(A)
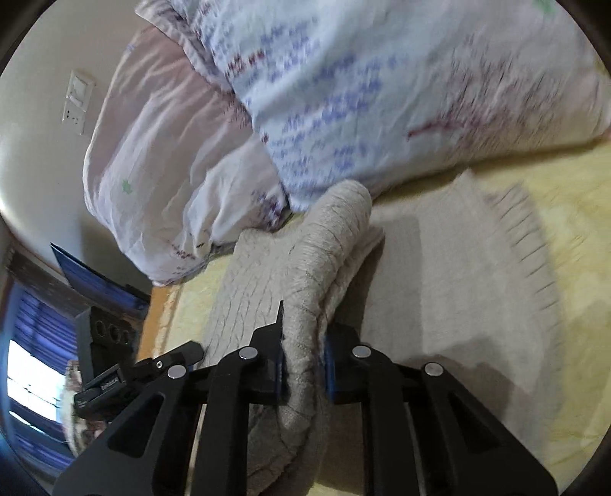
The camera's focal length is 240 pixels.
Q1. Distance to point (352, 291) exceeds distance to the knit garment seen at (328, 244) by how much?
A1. 5.4 cm.

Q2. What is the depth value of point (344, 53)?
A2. 11.4 cm.

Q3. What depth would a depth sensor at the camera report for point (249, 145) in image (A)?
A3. 24.9 cm.

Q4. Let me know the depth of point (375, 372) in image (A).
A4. 6.5 cm.

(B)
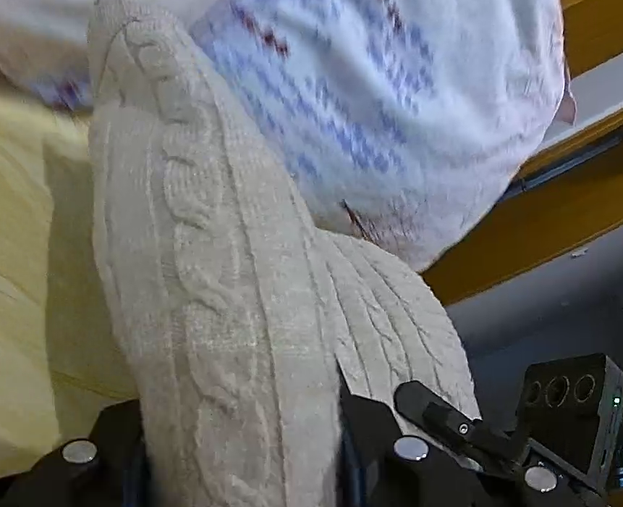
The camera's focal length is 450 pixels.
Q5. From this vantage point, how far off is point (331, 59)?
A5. 24.9 cm.

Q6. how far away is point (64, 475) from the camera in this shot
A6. 6.4 cm.

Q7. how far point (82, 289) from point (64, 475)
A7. 12.7 cm.

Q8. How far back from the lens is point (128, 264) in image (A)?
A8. 81.0 cm.

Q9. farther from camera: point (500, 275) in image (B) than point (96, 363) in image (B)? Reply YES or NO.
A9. YES.

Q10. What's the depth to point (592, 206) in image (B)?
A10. 149.8 cm.

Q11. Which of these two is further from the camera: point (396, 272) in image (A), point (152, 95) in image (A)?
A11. Point (152, 95) in image (A).

